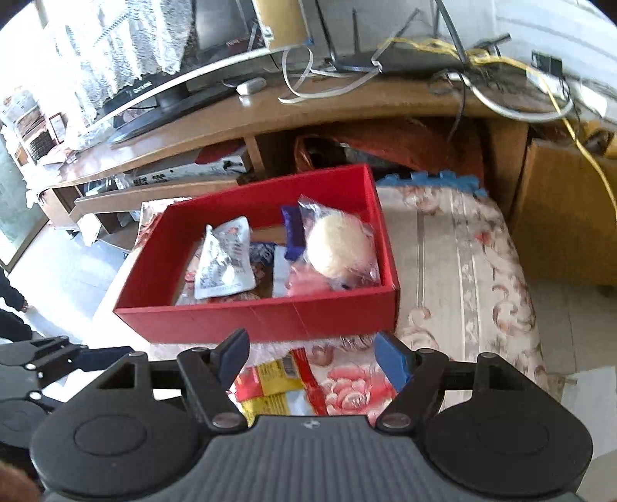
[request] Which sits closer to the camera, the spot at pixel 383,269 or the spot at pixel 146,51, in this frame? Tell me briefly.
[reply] The spot at pixel 383,269 is the nearer one.
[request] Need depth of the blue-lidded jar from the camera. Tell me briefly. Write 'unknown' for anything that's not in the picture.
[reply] unknown
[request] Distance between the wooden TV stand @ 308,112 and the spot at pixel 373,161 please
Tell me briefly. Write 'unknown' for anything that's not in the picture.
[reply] Approximately 17.3 cm.
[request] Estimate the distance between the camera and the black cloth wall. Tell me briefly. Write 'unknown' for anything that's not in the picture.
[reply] unknown
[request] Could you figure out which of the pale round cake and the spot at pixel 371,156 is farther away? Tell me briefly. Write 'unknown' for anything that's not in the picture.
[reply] The spot at pixel 371,156 is deeper.
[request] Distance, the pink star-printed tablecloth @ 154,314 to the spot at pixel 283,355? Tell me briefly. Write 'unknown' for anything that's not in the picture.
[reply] unknown
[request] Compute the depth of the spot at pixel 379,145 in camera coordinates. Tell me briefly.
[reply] Roughly 41.6 cm.
